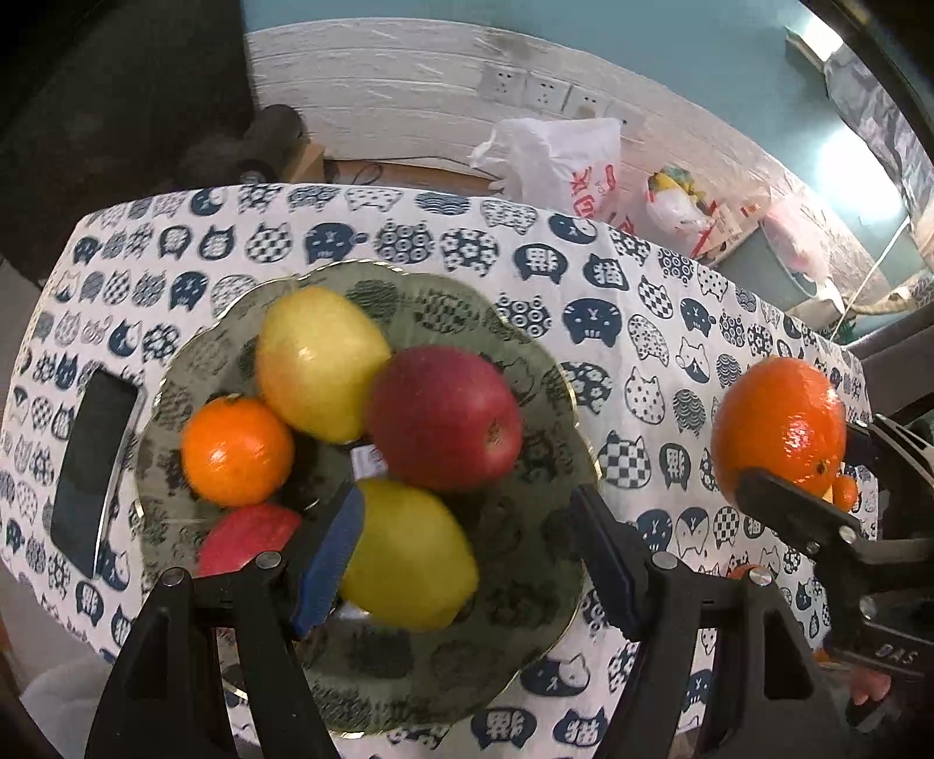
### I'm curious how wide the red fruit at (442, 414) is. I need it in mm. Tell me briefly.
70 mm, roughly.

